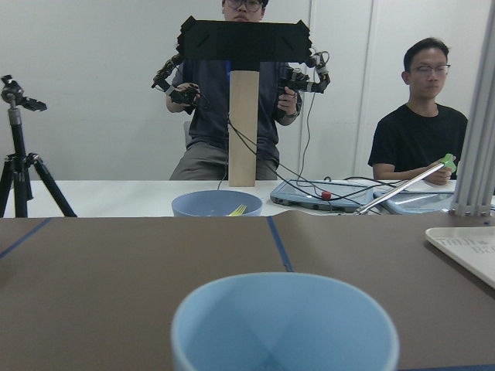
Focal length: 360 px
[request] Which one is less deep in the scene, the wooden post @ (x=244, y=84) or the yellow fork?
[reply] The yellow fork.
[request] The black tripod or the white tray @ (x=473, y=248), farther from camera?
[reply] Looks like the black tripod.
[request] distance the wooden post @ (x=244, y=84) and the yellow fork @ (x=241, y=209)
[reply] ~53.7 centimetres
